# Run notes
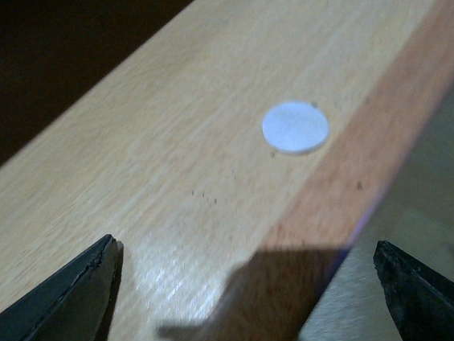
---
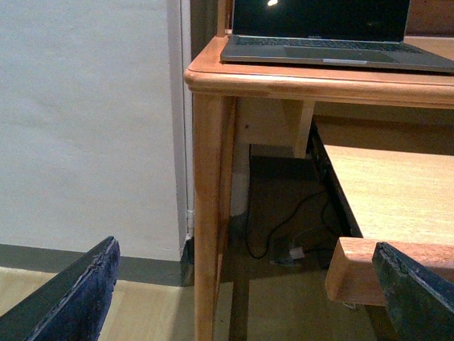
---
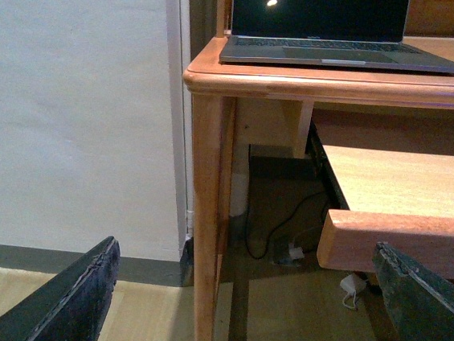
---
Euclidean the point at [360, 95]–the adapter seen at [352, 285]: 80.5 centimetres
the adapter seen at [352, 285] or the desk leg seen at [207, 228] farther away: The adapter
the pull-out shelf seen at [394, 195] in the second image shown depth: 29.5 centimetres
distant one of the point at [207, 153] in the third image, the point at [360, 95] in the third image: The point at [207, 153] in the third image
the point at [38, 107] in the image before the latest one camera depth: 70.4 centimetres
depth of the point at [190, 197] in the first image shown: 11.4 centimetres
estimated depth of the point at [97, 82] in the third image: 67.3 centimetres
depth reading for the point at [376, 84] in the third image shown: 35.1 centimetres
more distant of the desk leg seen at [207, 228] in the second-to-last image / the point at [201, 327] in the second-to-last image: The point at [201, 327] in the second-to-last image
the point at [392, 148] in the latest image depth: 38.3 centimetres
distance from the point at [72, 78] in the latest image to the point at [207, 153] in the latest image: 42.4 centimetres
